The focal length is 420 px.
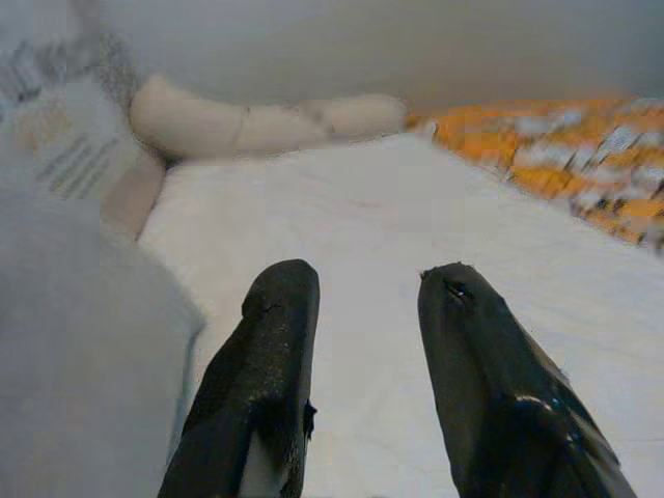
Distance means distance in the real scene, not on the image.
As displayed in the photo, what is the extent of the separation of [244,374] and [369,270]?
54.3 cm

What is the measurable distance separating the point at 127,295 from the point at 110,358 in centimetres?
7.5

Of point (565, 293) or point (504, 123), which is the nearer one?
point (565, 293)

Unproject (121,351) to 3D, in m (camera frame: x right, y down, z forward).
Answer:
(-0.161, 0.075, 0.320)

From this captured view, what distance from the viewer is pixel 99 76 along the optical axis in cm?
89.2

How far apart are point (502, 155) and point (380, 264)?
54.0 centimetres

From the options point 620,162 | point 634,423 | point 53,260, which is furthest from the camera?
point 620,162

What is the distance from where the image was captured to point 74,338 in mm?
284

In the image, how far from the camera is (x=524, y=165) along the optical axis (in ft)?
2.981

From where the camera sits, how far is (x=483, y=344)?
68 millimetres

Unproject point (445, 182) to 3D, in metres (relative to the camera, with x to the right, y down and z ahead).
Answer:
(0.227, -0.143, 0.873)

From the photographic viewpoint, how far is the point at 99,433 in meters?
0.262

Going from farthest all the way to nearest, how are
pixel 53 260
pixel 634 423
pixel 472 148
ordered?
pixel 472 148 > pixel 634 423 > pixel 53 260

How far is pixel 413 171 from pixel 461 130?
33.4 centimetres

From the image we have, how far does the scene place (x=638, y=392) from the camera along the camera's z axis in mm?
397

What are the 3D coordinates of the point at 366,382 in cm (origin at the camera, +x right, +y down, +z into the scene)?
(3.1, 12.8, 41.5)

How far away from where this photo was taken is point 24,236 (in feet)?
1.047

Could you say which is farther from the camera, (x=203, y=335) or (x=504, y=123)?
(x=504, y=123)

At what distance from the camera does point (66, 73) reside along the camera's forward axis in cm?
76.0

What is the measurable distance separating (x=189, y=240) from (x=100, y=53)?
555 millimetres

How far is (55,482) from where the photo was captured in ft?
0.732

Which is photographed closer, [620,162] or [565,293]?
[565,293]

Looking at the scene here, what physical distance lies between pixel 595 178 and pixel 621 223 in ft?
0.619
